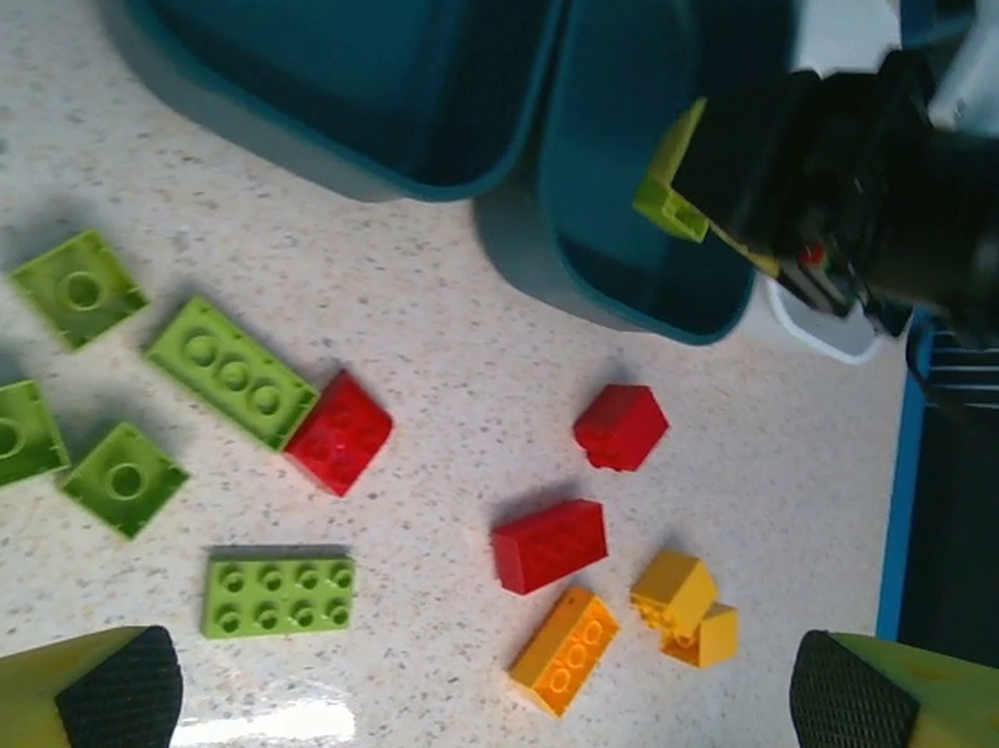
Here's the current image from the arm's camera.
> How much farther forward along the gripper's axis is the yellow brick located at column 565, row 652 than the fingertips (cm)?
21.1
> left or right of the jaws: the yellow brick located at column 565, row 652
right
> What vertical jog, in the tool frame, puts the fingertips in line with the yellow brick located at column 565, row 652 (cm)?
down by 21.6
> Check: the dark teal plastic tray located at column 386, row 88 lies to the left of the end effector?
Yes
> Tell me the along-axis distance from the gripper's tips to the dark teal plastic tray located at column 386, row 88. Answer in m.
0.281
